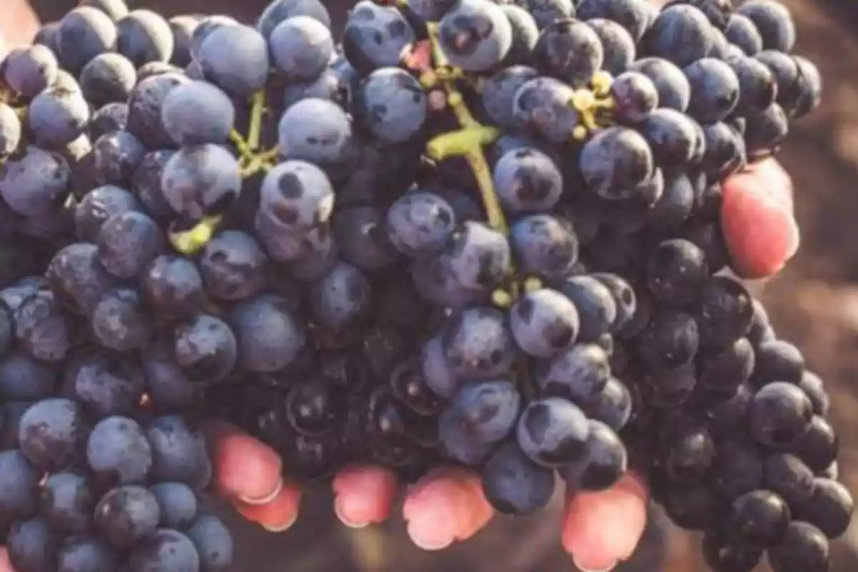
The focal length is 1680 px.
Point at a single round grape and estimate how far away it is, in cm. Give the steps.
Pixel: (201, 180)
Opposite edges: (164, 197), (237, 163)
Span in pixels = sqrt((237 - 164)**2 + (197 - 163)**2) = 81 px
Physical span ~ 1.5 cm
Distance from the camera = focal length * physical span / span in pixels = 1680 * 1.5 / 81 = 31.1 cm
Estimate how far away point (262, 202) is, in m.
0.310
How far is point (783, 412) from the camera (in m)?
0.362
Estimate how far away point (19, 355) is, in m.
0.336
